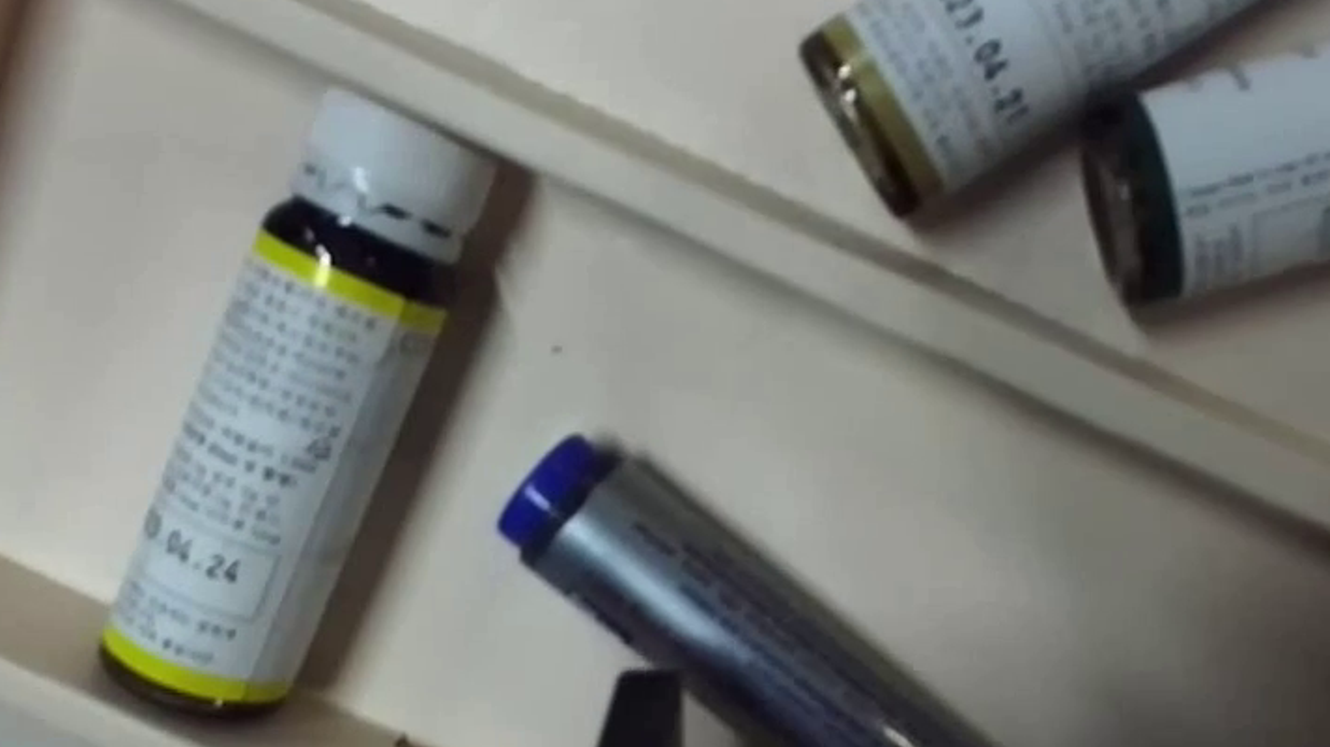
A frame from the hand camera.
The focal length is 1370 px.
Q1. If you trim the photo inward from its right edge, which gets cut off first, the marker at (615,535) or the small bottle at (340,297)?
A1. The marker

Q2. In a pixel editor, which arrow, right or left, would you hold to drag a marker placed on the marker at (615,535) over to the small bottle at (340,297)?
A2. Left

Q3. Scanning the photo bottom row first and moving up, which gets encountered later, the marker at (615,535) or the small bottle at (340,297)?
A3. The small bottle

